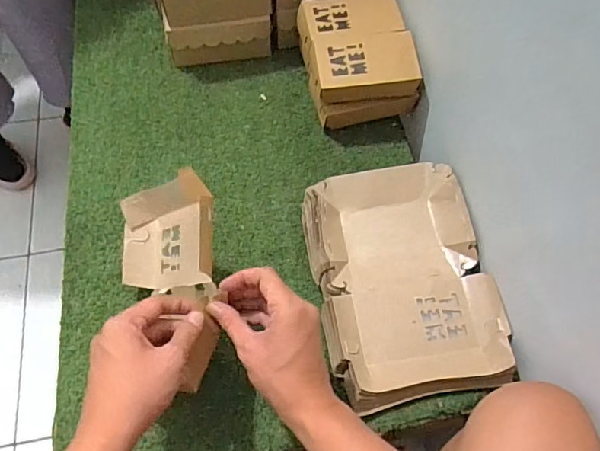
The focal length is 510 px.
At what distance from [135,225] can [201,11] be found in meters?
0.383

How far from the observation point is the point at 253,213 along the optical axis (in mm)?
732

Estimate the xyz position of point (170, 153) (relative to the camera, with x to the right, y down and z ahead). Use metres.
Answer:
(-0.196, -0.110, 0.783)

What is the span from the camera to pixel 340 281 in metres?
0.655

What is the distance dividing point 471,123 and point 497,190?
9.9 cm

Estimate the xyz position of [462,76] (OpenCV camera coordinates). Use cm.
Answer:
(20.8, -19.1, 65.9)

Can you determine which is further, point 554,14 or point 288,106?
point 288,106

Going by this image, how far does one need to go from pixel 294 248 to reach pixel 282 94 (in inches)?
11.43

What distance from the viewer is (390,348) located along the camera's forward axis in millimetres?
616

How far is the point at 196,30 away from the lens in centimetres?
83.3

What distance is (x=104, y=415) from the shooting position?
0.397 metres

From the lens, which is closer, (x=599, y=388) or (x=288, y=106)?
(x=599, y=388)

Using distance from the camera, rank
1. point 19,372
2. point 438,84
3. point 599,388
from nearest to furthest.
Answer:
point 599,388, point 438,84, point 19,372

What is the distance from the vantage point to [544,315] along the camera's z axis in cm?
53.0

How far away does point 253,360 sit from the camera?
1.536 ft

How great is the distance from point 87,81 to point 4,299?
1.850ft

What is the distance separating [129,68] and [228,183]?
0.301 m

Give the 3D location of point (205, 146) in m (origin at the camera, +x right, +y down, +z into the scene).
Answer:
(-0.145, -0.121, 0.791)

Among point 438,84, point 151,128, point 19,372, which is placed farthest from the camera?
point 19,372

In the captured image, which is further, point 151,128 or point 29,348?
point 29,348

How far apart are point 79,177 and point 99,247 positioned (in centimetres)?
12.4

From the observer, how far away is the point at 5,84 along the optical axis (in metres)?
1.140

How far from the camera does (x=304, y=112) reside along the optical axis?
2.725ft
